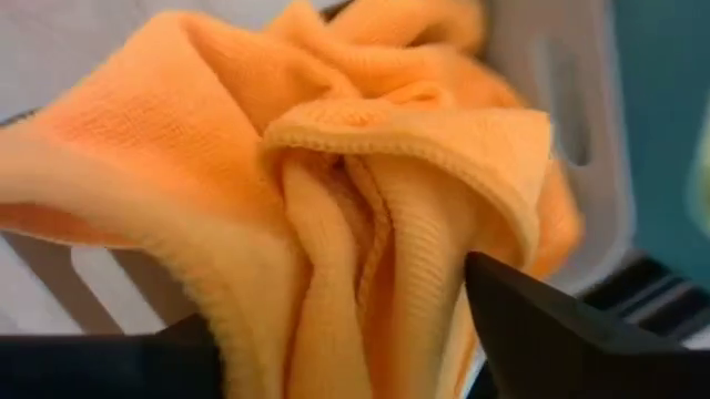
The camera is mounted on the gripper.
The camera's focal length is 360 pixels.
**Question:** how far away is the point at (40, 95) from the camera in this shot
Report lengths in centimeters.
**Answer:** 15.4 cm

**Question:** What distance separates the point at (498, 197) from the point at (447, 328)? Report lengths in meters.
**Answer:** 0.039 m

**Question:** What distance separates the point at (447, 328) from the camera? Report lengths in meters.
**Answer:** 0.101 m

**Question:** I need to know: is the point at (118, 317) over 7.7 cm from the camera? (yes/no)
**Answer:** Yes

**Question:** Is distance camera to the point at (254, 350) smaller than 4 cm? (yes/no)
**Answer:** No

